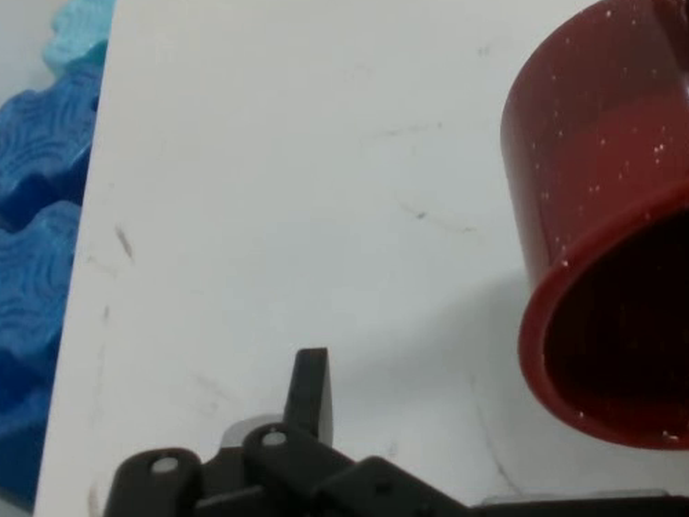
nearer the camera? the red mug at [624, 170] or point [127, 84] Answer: red mug at [624, 170]
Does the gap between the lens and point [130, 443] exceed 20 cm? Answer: yes
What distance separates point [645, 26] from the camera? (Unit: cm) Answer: 20.7
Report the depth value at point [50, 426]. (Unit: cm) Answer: 39.6
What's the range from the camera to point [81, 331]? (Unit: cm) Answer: 42.7
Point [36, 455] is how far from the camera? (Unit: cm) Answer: 53.2
